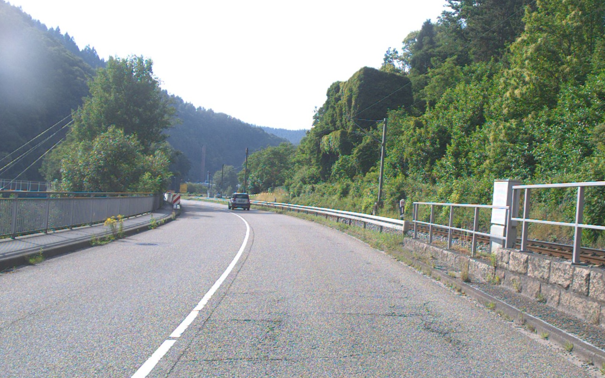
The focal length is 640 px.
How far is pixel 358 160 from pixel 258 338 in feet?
199

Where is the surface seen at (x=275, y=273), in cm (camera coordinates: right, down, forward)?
(-54, 166, 1325)

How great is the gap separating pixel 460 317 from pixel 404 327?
1.13 m

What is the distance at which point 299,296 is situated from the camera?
396 inches

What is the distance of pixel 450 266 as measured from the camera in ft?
45.0

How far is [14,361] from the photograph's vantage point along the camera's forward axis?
234 inches

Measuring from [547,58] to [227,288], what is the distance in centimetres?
3056

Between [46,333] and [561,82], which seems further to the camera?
[561,82]

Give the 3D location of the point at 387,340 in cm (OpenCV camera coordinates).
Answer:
(93, 157, 695)

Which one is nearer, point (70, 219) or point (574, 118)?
point (70, 219)

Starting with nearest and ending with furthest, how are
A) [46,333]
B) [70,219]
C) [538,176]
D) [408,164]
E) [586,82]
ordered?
1. [46,333]
2. [70,219]
3. [538,176]
4. [586,82]
5. [408,164]

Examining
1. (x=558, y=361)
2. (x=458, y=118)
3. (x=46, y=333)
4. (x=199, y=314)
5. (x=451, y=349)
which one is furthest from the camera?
(x=458, y=118)

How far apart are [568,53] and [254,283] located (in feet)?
105

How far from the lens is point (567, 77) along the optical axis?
38.6 meters

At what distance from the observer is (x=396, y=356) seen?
622cm

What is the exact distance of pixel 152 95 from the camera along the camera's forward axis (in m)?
71.5

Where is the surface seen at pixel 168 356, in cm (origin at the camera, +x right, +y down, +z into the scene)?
(-129, 154, 621)

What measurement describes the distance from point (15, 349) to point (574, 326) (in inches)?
236

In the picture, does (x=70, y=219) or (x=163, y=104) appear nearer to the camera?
(x=70, y=219)

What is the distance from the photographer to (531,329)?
24.9 feet

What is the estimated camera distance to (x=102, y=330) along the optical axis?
741 centimetres

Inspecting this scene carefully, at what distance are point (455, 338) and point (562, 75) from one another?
35.1 metres

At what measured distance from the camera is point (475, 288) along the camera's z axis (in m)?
10.4
